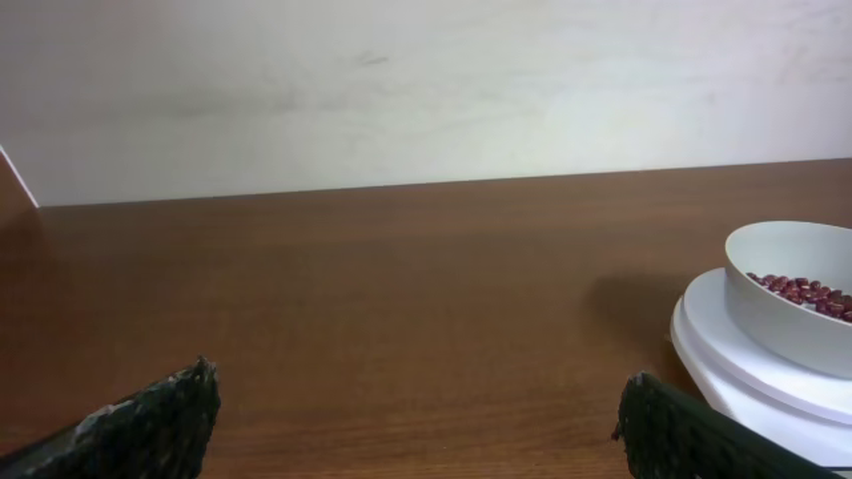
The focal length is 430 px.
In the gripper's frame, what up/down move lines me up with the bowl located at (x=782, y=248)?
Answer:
7.2 cm down
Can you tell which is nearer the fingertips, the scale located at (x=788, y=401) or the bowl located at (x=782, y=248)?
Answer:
The scale
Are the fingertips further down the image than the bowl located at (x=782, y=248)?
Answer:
Yes
